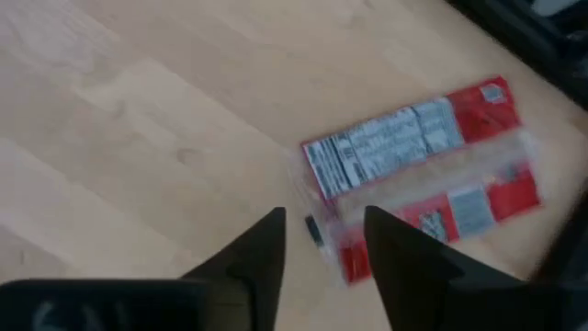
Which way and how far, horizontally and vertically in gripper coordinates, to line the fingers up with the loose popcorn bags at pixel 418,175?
Go 3.0 inches right and 0.9 inches down.
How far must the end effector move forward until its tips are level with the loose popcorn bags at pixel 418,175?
Roughly 3.8 inches.
